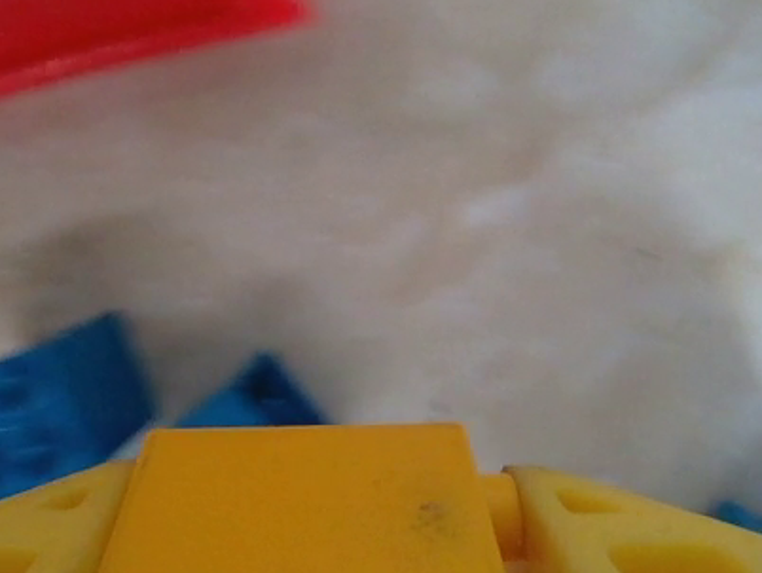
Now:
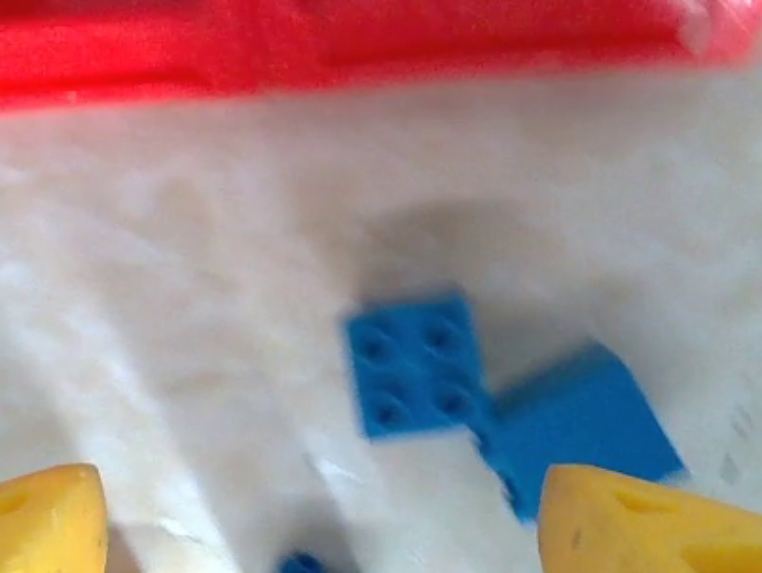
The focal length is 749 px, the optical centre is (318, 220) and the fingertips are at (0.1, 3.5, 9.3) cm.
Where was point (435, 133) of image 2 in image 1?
[62, 148]
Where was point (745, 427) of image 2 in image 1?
[444, 417]
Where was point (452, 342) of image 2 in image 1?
[32, 394]
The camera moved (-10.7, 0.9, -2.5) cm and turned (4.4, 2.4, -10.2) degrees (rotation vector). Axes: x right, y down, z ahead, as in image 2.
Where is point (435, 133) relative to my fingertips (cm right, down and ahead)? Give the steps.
In image 1: (62, 148)
Lens distortion: small
With the camera's turn undone = (62, 148) rotated by (-4.4, -2.4, 10.2) degrees = (40, 158)
Parallax in x = 40 - 435 = -395 px
Pixels from centre = 40 - 318 = -278 px
Depth = (focal length × move right - pixels from centre × move ahead) / parallax = (749 × (-10.7) - (-278) × (-2.5)) / (-395) = (-8014.3 - 695) / (-395) = -8709.3 / (-395) = 22.0 cm
Right of the camera = (x - centre x) × depth / focal length = (435 - 318) × 22.0 / 749 = 3.4 cm
Down from the camera = (y - centre y) × depth / focal length = (133 - 220) × 22.0 / 749 = -2.6 cm
Offset = (right, down, depth) - fingertips = (3.4, -2.6, 22.0) - (0.1, 3.5, 9.3) = (3.3, -6.1, 12.7) cm
Between the fingers? no
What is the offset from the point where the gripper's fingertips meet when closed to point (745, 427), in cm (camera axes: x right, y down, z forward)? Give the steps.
In image 1: (444, 417)
Lens distortion: small
With the camera's turn undone = (444, 417) rotated by (-4.4, -2.4, 10.2) degrees = (372, 495)
Parallax in x = 372 - 745 = -373 px
Pixels from centre = 372 - 318 = 54 px
Depth = (focal length × move right - pixels from centre × move ahead) / parallax = (749 × (-10.7) - 54 × (-2.5)) / (-373) = (-8014.3 - (-135)) / (-373) = -7879.3 / (-373) = 21.1 cm
Right of the camera ≈ 12.2 cm
Down from the camera ≈ 5.9 cm
Offset = (right, down, depth) - fingertips = (12.2, 5.9, 21.1) - (0.1, 3.5, 9.3) = (12.1, 2.4, 11.8) cm
Between the fingers? no
